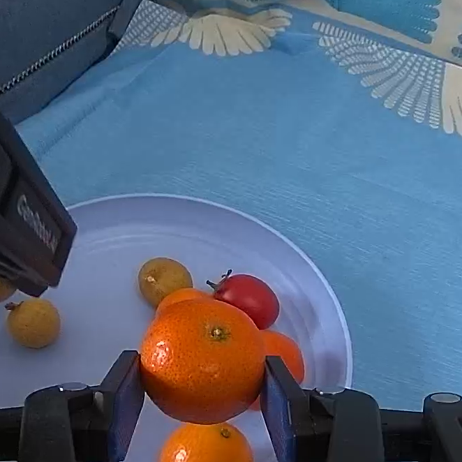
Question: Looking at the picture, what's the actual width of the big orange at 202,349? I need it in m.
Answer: I'd say 0.032 metres.

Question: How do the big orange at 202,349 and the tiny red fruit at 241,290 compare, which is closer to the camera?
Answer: Closer: the big orange

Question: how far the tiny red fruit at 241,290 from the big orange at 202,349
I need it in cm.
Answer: Just about 13.7 centimetres.

